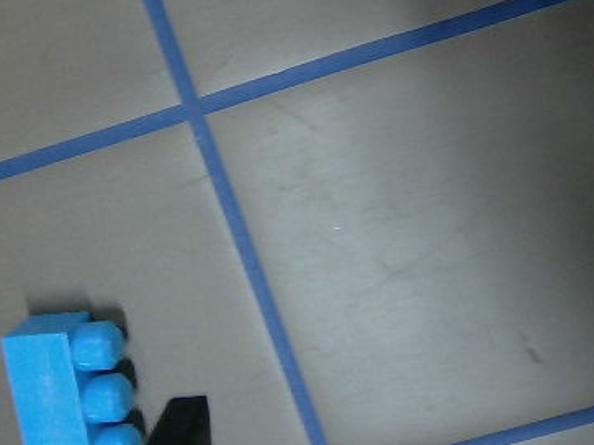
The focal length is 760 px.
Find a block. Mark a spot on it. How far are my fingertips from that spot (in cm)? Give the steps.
Where the fingertips would meet: at (446, 404), depth ≈ 16.0 cm
Block: at (72, 403), depth ≈ 42.5 cm
Ahead = object depth - fingertip depth = 42.5 - 16.0 = 26.5 cm
Right of the fingertips ≈ -18.8 cm
Down from the fingertips ≈ 9.4 cm
Total distance = sqrt(ahead^2 + right^2 + down^2) = sqrt(26.5^2 + (-18.8)^2 + 9.4^2) = 33.8 cm
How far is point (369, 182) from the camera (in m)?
0.43
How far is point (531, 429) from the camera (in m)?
0.45
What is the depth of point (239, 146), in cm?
42.7
